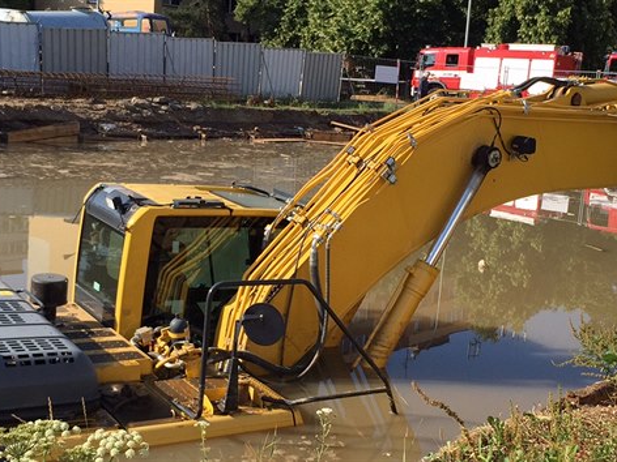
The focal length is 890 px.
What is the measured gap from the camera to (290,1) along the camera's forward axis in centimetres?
4590

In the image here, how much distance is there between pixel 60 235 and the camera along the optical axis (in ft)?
40.2

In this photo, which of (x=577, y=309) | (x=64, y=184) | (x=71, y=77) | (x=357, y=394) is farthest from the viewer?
(x=71, y=77)

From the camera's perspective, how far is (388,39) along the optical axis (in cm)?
4288

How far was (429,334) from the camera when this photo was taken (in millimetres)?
9329

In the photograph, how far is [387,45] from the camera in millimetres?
42851

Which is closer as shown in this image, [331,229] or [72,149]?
[331,229]

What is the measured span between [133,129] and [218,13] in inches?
974

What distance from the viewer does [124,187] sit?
689 cm

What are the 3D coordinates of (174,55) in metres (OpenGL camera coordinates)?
(-4.76, 6.25, -31.51)

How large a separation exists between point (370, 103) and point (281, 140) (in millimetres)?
10469

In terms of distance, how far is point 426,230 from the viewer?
6.94m

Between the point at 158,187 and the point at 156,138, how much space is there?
18.8 meters

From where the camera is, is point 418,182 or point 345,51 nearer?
point 418,182

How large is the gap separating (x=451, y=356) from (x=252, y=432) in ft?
11.3

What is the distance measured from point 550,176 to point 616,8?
4160 cm

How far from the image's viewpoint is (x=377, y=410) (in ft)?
23.0

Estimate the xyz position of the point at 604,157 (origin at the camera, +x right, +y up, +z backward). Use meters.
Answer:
(2.50, 0.62, -7.56)

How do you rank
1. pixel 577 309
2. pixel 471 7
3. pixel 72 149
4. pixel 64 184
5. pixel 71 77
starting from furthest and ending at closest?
pixel 471 7 > pixel 71 77 > pixel 72 149 > pixel 64 184 > pixel 577 309

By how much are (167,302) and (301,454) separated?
145cm

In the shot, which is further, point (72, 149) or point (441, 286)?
point (72, 149)

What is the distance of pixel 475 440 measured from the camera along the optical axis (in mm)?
4812

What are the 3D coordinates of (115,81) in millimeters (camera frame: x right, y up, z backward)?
(-6320, 4906, -29015)
